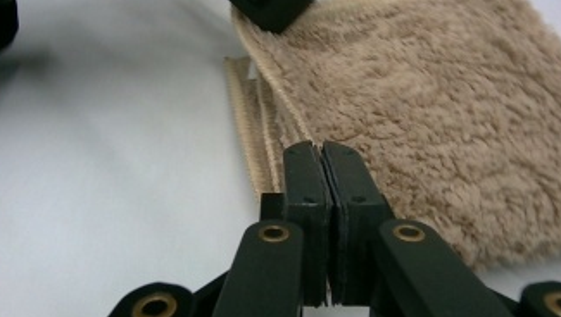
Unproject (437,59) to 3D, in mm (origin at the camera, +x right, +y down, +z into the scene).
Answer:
(69, -44, 163)

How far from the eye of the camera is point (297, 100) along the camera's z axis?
0.149 metres

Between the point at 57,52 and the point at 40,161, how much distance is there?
0.072 metres

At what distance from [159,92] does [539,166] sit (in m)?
0.162

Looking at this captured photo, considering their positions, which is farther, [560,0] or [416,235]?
[560,0]

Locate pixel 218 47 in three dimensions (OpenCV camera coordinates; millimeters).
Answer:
(-32, -58, 194)

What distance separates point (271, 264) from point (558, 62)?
0.540ft

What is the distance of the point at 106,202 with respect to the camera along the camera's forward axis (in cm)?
15.8

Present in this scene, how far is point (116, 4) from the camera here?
8.79 inches

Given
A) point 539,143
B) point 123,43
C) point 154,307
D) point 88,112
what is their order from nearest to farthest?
point 154,307 → point 539,143 → point 88,112 → point 123,43

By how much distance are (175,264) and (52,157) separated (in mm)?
83

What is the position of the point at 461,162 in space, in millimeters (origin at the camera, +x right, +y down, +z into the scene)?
(62, 1, 127)

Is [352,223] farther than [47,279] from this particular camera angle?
No

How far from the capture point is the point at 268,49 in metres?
0.161

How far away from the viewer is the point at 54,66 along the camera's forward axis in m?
0.203

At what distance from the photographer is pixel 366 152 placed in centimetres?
13.5

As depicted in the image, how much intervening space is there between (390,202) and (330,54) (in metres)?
0.079

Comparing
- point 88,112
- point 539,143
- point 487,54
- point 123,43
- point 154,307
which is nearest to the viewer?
point 154,307

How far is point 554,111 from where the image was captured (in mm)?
140

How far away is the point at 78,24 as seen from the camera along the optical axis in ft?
0.716

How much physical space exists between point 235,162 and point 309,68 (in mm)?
53

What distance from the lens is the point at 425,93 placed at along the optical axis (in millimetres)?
153

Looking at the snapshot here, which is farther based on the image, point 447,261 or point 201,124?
point 201,124
